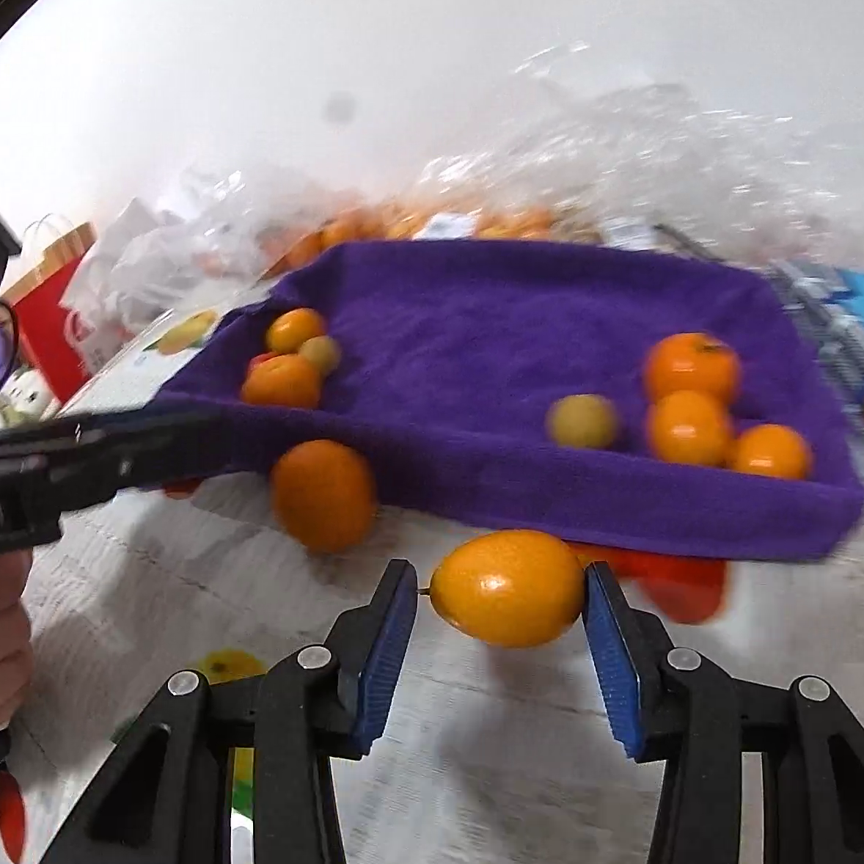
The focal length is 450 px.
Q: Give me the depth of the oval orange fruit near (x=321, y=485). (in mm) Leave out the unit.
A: 148
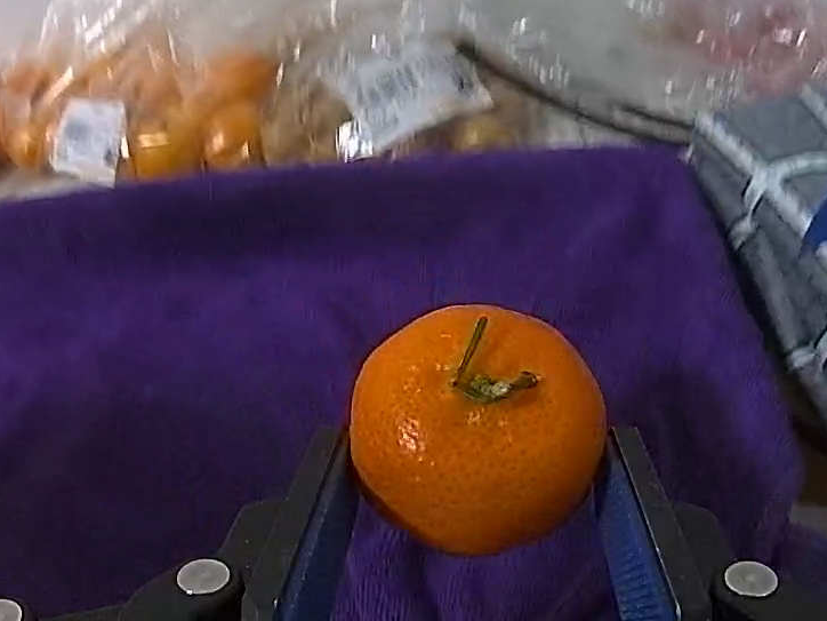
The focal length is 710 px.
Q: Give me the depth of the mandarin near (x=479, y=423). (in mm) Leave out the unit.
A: 100
